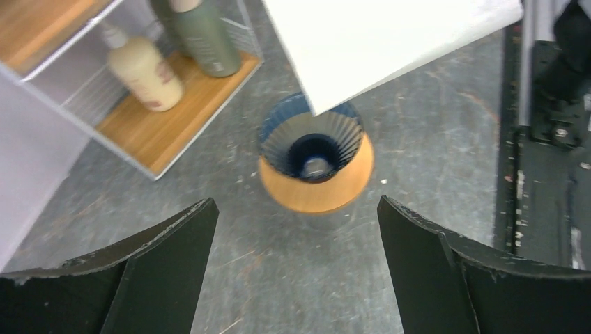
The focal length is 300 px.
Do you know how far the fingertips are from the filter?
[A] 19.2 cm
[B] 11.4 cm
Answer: A
